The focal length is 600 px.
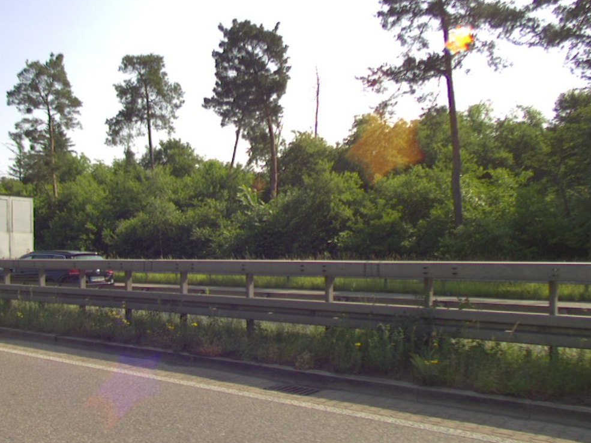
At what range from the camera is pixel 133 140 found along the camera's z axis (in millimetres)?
46870

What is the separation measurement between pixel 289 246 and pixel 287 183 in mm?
16409

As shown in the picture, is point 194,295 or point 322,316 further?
point 194,295

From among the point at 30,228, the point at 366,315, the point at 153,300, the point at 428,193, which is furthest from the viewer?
the point at 428,193

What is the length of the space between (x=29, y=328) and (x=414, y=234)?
94.2 feet

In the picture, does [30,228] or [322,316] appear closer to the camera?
[322,316]

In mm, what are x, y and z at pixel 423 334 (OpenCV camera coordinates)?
(1360, 1206, 6870)

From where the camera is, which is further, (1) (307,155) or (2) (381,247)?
(1) (307,155)

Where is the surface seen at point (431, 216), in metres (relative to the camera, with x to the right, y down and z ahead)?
(7.95, -0.28, 38.44)

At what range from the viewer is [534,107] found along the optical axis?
62.9 meters

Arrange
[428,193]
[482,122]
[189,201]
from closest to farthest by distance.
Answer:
[428,193]
[189,201]
[482,122]

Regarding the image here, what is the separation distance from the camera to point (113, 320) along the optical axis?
9.34m

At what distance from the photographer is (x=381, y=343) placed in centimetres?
700

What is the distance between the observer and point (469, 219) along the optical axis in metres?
34.7

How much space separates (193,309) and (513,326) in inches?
174

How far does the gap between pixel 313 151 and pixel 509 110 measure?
871 inches

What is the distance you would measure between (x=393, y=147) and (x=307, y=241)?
47.6 ft

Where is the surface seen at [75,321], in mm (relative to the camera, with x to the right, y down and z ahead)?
(-3772, 1673, 9784)

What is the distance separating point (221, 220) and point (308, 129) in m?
16.9

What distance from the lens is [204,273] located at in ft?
30.0

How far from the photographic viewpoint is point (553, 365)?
6099 mm

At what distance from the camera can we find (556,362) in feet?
22.6

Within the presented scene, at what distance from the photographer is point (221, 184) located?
173ft
